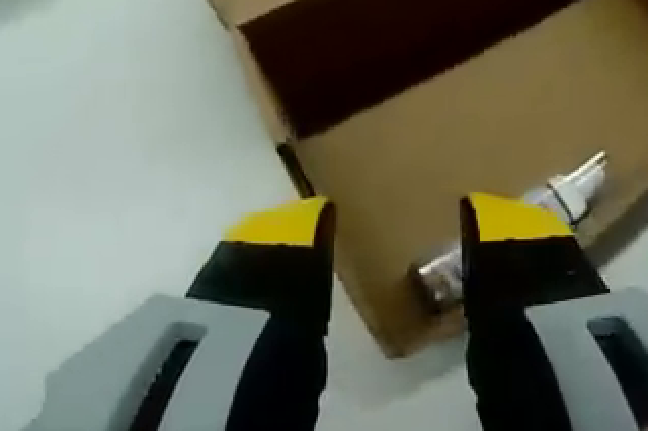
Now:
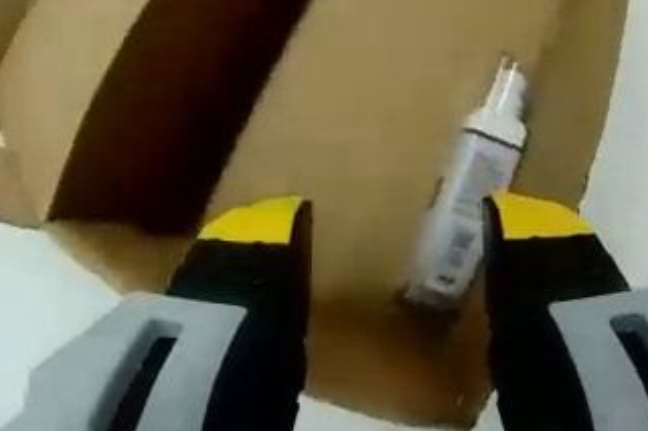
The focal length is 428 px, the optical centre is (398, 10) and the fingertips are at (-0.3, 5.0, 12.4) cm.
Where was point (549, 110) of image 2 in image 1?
[613, 199]
